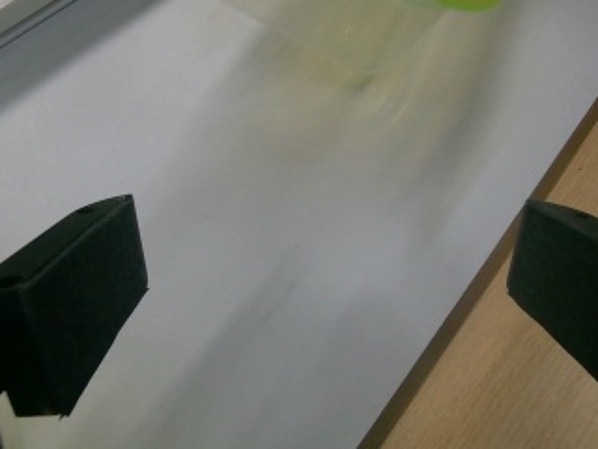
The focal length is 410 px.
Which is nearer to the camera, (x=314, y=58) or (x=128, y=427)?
(x=128, y=427)

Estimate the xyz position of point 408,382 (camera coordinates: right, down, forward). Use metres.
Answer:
(0.034, 0.049, 0.124)

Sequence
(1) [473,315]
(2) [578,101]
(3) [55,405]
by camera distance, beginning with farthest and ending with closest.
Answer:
(2) [578,101] > (1) [473,315] > (3) [55,405]

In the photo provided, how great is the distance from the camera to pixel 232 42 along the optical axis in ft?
0.65

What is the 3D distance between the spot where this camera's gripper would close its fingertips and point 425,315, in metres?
0.04

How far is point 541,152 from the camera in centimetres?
15.7

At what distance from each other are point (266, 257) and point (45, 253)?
0.261ft

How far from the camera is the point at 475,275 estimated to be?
0.14 meters

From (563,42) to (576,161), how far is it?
5.9 cm

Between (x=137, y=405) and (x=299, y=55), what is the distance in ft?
0.52

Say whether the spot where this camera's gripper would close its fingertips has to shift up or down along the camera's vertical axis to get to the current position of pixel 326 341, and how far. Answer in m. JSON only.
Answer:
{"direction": "down", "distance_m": 0.035}

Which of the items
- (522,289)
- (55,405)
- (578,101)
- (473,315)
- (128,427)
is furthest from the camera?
(578,101)

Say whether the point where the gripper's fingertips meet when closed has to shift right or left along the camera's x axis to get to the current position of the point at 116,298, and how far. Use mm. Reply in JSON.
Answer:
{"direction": "left", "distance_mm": 49}

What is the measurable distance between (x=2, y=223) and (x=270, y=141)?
11.0cm

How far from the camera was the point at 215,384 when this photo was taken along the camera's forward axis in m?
0.12

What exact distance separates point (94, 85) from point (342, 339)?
0.16 metres

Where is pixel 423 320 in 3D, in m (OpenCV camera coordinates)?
(0.039, 0.031, 0.129)

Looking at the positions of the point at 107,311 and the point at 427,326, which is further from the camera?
the point at 427,326

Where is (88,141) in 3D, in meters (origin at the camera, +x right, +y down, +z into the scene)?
(-0.091, -0.036, 0.176)

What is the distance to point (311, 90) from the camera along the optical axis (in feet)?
0.59

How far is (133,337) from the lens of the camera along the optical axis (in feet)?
0.43

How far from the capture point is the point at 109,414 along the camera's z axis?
0.12m

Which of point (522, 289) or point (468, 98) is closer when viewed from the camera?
point (522, 289)

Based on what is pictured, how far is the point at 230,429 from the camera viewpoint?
0.12 metres

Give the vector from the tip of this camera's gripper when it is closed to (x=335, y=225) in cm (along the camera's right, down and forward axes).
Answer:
(0.3, -0.2, 3.6)

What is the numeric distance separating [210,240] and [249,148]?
0.142ft

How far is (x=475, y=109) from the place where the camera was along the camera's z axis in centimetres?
16.9
